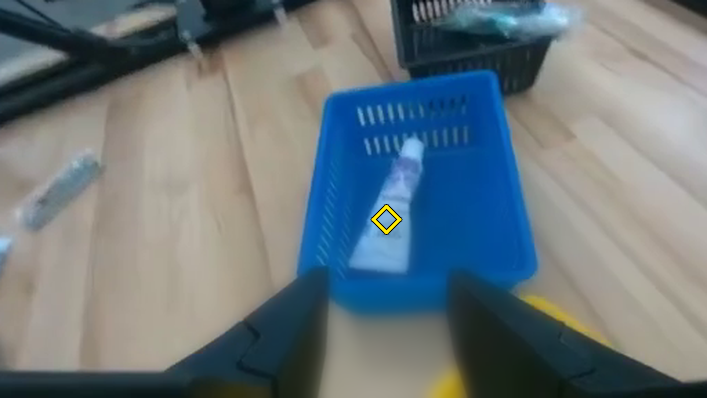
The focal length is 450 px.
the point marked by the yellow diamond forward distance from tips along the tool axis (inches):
6.6
